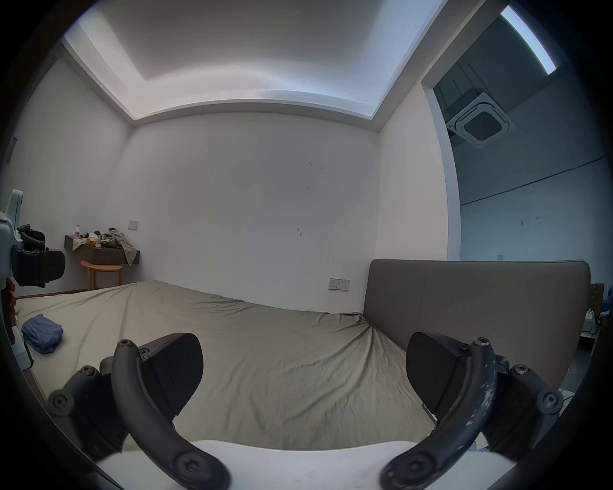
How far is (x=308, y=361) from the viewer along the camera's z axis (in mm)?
682

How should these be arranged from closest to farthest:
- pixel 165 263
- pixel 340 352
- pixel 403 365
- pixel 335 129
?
pixel 403 365
pixel 340 352
pixel 165 263
pixel 335 129

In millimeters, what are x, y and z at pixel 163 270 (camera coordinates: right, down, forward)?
(-1382, 236, 1387)

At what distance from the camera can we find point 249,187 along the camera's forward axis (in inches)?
59.20

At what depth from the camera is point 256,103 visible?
1.436 metres

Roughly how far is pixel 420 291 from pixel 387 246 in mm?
622

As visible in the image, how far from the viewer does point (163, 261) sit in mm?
1391

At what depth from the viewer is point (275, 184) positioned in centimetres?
152.3

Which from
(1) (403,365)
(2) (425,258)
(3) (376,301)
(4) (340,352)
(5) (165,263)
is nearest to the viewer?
(1) (403,365)

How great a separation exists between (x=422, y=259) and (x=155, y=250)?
221.5 centimetres

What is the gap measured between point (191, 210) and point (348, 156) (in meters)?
1.586

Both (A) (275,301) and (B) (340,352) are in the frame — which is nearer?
(B) (340,352)

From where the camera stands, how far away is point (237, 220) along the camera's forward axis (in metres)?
1.478

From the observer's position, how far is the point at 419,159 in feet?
3.196

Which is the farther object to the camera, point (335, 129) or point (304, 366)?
point (335, 129)

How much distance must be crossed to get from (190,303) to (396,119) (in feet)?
7.413

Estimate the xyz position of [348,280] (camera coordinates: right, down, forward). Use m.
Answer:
(0.362, 0.300, 1.523)

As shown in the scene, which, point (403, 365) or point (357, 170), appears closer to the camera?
point (403, 365)

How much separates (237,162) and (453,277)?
1.805 metres

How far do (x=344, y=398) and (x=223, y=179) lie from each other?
1769 millimetres

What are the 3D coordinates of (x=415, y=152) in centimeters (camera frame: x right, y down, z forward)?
(76.0, -64.8, 100.5)

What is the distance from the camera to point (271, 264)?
1.481 m

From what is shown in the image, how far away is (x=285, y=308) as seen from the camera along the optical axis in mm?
1467
